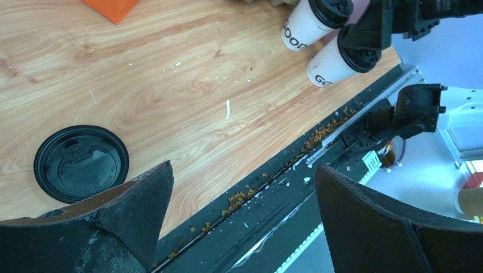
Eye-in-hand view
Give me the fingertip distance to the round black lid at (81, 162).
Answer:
237 mm.
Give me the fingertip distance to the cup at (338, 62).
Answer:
356 mm.
